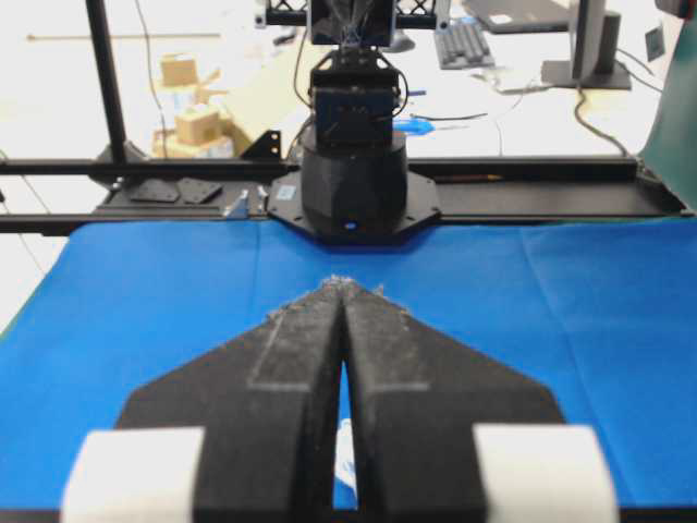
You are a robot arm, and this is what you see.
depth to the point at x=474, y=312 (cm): 66.9
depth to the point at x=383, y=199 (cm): 77.7
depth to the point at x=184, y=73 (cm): 245.2
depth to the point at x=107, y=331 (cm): 63.9
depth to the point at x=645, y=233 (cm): 79.7
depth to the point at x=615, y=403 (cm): 56.1
